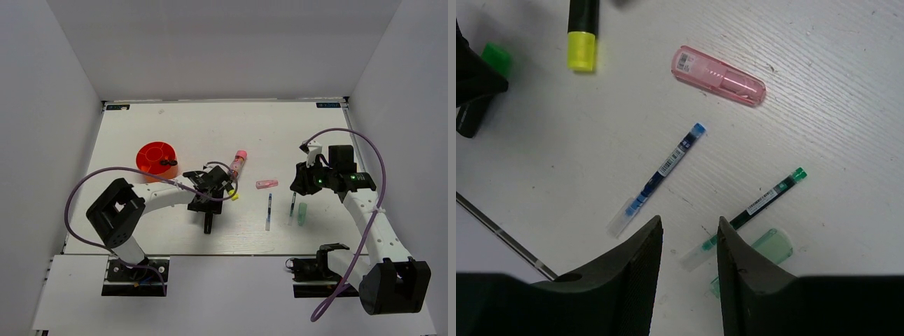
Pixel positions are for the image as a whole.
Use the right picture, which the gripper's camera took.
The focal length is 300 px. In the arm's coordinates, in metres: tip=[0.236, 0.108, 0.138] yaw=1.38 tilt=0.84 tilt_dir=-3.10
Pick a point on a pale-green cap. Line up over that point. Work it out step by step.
Pale-green cap: pixel (772, 246)
Where the gripper would land: (731, 197)
Offset right in the picture ~ 0.039 m
Offset up in the picture ~ -0.039 m
Picture right, in the arm's axes = (cos(yaw), sin(yaw)) = (cos(1.38), sin(1.38)) = (0.190, 0.982)
Picture up, in the arm's axes = (-sin(yaw), cos(yaw)) = (-0.982, 0.190)
Move = offset right * picture right + offset up * picture up = 0.039 * (0.190, 0.982) + (-0.039) * (-0.982, 0.190) = (0.046, 0.031) m
Goal = tip + move = (0.236, 0.108) + (0.046, 0.031) = (0.282, 0.139) m
Length of the move = sqrt(0.046**2 + 0.031**2) = 0.055 m
Lined up before the move (within 0.02 m)? 0.055 >= 0.02, so no
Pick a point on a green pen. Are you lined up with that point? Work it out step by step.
Green pen: pixel (759, 201)
Where the gripper would land: (731, 197)
Offset right in the picture ~ 0.027 m
Offset up in the picture ~ -0.002 m
Picture right, in the arm's axes = (cos(yaw), sin(yaw)) = (cos(1.38), sin(1.38)) = (0.190, 0.982)
Picture up, in the arm's axes = (-sin(yaw), cos(yaw)) = (-0.982, 0.190)
Move = offset right * picture right + offset up * picture up = 0.027 * (0.190, 0.982) + (-0.002) * (-0.982, 0.190) = (0.007, 0.026) m
Goal = tip + move = (0.236, 0.108) + (0.007, 0.026) = (0.243, 0.134) m
Length of the move = sqrt(0.007**2 + 0.026**2) = 0.027 m
Lined up (within 0.02 m)? 0.027 >= 0.02, so no
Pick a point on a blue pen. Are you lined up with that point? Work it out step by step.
Blue pen: pixel (657, 177)
Where the gripper would land: (731, 197)
Offset right in the picture ~ -0.068 m
Offset up in the picture ~ 0.018 m
Picture right, in the arm's axes = (cos(yaw), sin(yaw)) = (cos(1.38), sin(1.38)) = (0.190, 0.982)
Picture up, in the arm's axes = (-sin(yaw), cos(yaw)) = (-0.982, 0.190)
Move = offset right * picture right + offset up * picture up = -0.068 * (0.190, 0.982) + 0.018 * (-0.982, 0.190) = (-0.031, -0.063) m
Goal = tip + move = (0.236, 0.108) + (-0.031, -0.063) = (0.205, 0.045) m
Length of the move = sqrt((-0.031)**2 + (-0.063)**2) = 0.070 m
Lined up (within 0.02 m)? 0.070 >= 0.02, so no
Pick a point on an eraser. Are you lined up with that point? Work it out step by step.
Eraser: pixel (719, 75)
Where the gripper would land: (731, 197)
Offset right in the picture ~ -0.009 m
Offset up in the picture ~ 0.104 m
Picture right, in the arm's axes = (cos(yaw), sin(yaw)) = (cos(1.38), sin(1.38)) = (0.190, 0.982)
Picture up, in the arm's axes = (-sin(yaw), cos(yaw)) = (-0.982, 0.190)
Move = offset right * picture right + offset up * picture up = -0.009 * (0.190, 0.982) + 0.104 * (-0.982, 0.190) = (-0.104, 0.011) m
Goal = tip + move = (0.236, 0.108) + (-0.104, 0.011) = (0.132, 0.119) m
Length of the move = sqrt((-0.104)**2 + 0.011**2) = 0.105 m
Lined up (within 0.02 m)? 0.105 >= 0.02, so no
